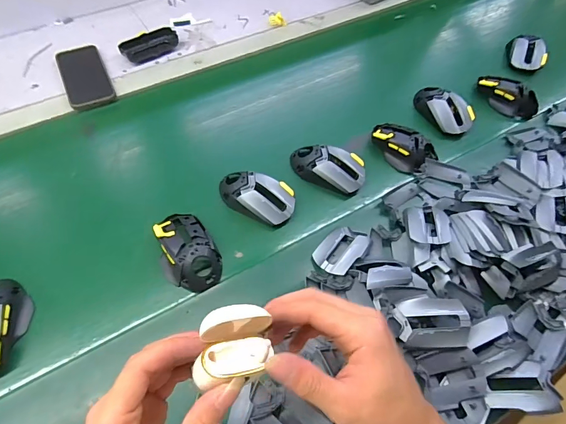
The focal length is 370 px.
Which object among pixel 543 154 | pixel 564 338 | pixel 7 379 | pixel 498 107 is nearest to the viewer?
pixel 7 379

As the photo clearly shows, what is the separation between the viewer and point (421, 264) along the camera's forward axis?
500mm

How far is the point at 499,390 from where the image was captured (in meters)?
0.434

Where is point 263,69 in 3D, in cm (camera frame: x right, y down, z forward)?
(-3.6, -26.6, 69.8)

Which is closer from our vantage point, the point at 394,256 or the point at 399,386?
the point at 399,386

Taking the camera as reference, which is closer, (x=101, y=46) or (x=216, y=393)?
(x=216, y=393)

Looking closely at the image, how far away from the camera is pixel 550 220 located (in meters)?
0.526

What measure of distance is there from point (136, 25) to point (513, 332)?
84.9cm

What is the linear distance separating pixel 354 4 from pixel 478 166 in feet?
1.507

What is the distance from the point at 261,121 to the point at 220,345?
522 millimetres

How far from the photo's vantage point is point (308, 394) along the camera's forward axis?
0.769 feet

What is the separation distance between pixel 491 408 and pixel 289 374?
0.324m

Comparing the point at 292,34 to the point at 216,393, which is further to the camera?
the point at 292,34

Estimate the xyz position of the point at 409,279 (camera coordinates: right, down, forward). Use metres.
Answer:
(0.160, 0.086, 0.479)

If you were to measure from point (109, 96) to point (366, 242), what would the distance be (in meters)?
0.501

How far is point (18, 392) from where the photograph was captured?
409 mm

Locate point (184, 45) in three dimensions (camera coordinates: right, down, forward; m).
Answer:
(-0.194, -0.328, 0.730)

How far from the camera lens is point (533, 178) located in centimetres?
57.6

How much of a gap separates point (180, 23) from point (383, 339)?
2.527ft

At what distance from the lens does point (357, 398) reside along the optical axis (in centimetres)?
23.7

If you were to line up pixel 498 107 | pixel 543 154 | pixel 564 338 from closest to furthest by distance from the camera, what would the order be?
pixel 564 338, pixel 543 154, pixel 498 107

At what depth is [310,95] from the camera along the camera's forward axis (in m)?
0.718

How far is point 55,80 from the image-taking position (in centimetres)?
66.0
